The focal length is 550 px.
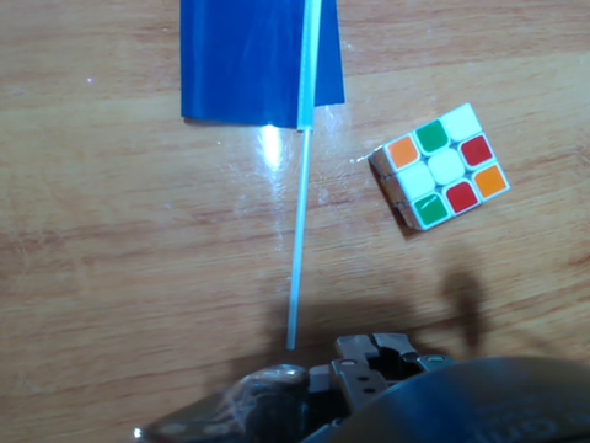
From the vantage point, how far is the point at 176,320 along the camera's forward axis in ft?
1.24

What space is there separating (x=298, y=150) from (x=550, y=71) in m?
0.17

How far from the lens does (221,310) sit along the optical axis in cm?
37.9

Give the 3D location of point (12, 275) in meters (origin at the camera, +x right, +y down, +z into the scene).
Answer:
(-0.193, 0.037, 0.375)

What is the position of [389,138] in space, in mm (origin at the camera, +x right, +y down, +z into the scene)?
(63, -56, 377)

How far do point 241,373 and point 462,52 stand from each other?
0.862ft

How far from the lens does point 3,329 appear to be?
0.38 metres

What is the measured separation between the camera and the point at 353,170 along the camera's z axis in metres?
0.38

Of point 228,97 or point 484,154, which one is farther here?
point 228,97

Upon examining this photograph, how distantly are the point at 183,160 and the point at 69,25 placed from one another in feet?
0.39

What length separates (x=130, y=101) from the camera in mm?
372

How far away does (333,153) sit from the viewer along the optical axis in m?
0.38

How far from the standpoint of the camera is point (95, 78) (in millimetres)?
371

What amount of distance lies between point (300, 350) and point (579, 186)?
0.713ft

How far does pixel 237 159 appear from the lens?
37.5 cm

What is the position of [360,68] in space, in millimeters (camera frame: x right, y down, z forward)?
(44, -102, 375)

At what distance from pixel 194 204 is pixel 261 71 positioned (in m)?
0.10

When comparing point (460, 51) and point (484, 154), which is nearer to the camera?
point (484, 154)

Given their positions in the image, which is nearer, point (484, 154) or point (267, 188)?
point (484, 154)

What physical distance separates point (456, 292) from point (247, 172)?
163mm

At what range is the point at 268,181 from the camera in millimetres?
376
